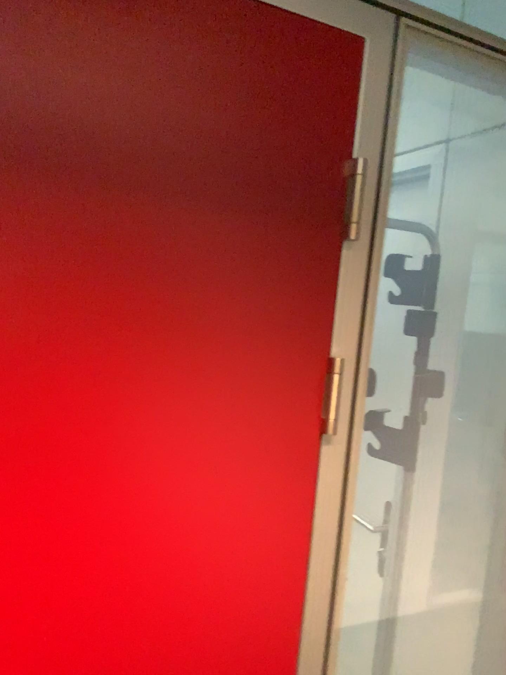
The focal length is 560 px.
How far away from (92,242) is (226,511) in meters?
0.43

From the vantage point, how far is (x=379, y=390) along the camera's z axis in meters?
1.76

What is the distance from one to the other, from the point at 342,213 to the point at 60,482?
0.55 m

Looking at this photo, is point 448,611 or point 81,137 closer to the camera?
point 81,137

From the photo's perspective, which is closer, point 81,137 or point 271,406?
point 81,137

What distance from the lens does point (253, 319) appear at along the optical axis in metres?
0.81

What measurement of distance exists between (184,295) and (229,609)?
478 millimetres

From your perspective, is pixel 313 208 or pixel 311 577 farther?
pixel 311 577

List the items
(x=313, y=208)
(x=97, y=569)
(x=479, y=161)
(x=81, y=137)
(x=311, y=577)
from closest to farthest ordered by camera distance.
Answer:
1. (x=81, y=137)
2. (x=97, y=569)
3. (x=313, y=208)
4. (x=311, y=577)
5. (x=479, y=161)

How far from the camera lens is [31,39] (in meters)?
0.66

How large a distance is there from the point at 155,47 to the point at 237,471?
1.94 feet

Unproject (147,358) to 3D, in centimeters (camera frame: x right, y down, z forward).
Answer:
(-14, 4, 75)

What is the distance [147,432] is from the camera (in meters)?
0.76

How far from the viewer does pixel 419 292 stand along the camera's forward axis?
1.58m

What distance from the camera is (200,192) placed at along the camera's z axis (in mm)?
757

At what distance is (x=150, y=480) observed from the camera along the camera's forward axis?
2.53 feet

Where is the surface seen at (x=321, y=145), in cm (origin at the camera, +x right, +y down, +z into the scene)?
(10, -27, 83)

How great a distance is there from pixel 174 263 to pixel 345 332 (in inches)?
11.6

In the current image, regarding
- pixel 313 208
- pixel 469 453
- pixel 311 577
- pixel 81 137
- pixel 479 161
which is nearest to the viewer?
pixel 81 137

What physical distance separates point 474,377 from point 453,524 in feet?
1.47

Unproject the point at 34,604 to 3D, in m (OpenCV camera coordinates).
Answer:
(-0.28, 0.35, 0.72)

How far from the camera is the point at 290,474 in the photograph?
87 centimetres

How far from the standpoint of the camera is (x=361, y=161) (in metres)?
0.86
